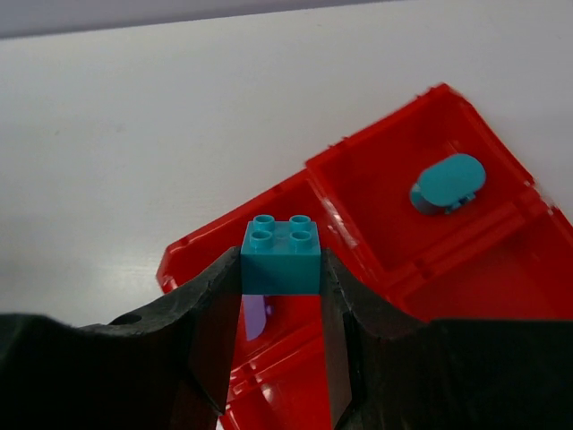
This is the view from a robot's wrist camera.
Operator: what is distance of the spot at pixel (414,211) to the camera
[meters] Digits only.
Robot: 0.344
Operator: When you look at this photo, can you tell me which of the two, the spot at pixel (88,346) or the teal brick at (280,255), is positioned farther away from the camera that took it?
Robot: teal brick at (280,255)
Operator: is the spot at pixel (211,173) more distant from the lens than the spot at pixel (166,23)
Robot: No
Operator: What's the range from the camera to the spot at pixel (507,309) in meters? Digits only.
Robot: 0.314
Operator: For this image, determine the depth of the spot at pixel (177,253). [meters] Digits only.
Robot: 0.291
